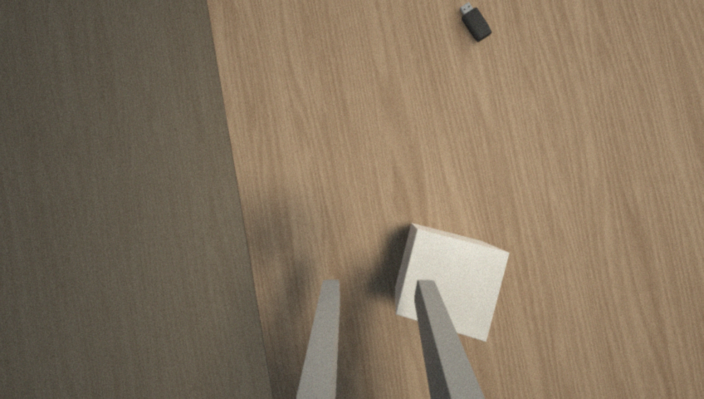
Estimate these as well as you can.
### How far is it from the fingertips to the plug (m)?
0.205

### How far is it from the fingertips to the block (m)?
0.058

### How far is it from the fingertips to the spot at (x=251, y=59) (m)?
0.218

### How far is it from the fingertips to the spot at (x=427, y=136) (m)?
0.134

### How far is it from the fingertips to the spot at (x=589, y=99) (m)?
0.208

